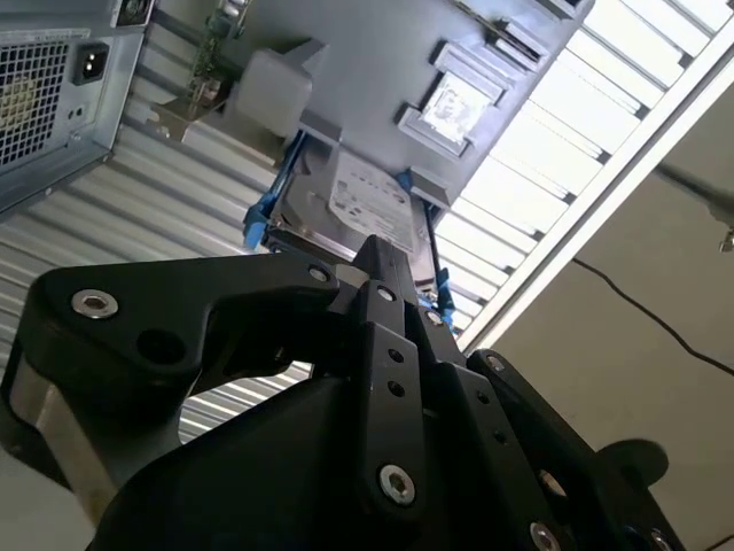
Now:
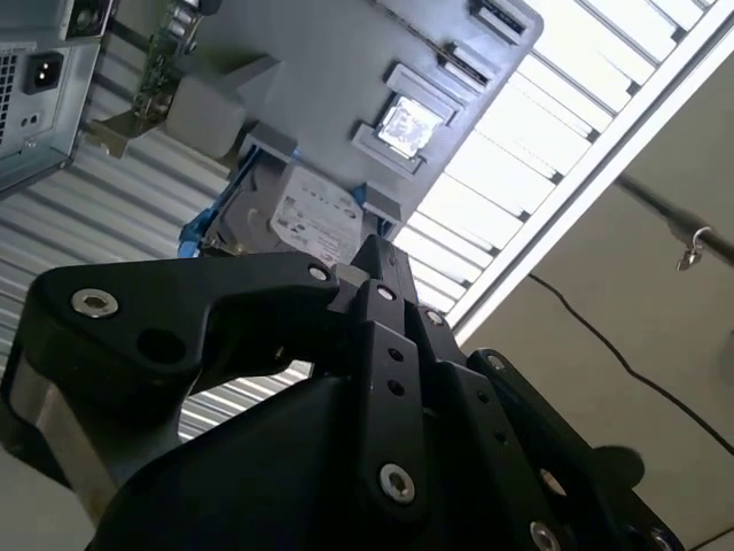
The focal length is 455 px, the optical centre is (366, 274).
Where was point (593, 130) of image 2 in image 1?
[642, 106]
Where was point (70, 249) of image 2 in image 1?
[111, 246]
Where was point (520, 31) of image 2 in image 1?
[574, 3]
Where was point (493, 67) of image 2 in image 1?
[544, 43]
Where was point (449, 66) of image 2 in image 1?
[500, 42]
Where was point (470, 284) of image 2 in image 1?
[513, 270]
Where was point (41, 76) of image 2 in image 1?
[88, 67]
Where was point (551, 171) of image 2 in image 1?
[597, 151]
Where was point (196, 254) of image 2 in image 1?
[261, 236]
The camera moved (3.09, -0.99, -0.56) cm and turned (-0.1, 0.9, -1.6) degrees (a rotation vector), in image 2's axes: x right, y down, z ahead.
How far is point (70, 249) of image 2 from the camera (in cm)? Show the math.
Same point in image 1: (111, 246)
Lens distortion: small
Without the rotation = (111, 246) rotated by (0.1, -0.9, 1.6) degrees = (102, 238)
Parallax in x = 102 - 70 = 32 px
Pixels from centre = 102 - 366 = -264 px
Depth = (focal length · move right - pixels from centre · move ahead) / parallax = (455 · 3.09 - (-264) · (-0.56)) / 32 = (1405.95 - 147.84) / 32 = 1258.11 / 32 = 39.3 cm
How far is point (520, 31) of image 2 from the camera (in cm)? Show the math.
Same point in image 1: (574, 3)
Lens distortion: small
Without the rotation = (574, 3) rotated by (0.1, -0.9, 1.6) degrees = (573, 10)
Parallax in x = 573 - 520 = 53 px
Pixels from centre = 573 - 366 = 207 px
Depth = (focal length · move right - pixels from centre · move ahead) / parallax = (455 · 3.09 - 207 · (-0.56)) / 53 = (1405.95 - (-115.92)) / 53 = 1521.87 / 53 = 28.7 cm
